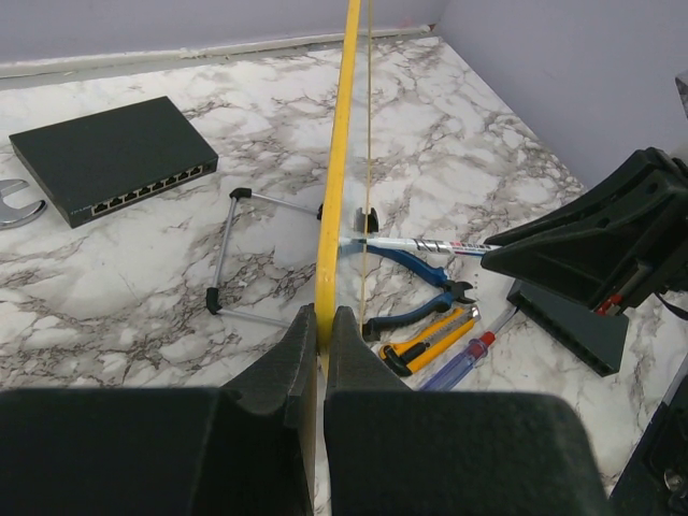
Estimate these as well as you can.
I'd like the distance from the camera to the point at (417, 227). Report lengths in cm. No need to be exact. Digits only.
55
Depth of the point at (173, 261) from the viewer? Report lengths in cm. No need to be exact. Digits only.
40
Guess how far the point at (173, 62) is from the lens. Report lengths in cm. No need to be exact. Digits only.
54
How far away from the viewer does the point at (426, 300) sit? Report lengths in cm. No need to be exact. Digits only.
49
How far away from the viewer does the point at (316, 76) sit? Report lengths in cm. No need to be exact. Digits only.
63
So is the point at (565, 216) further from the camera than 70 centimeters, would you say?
no
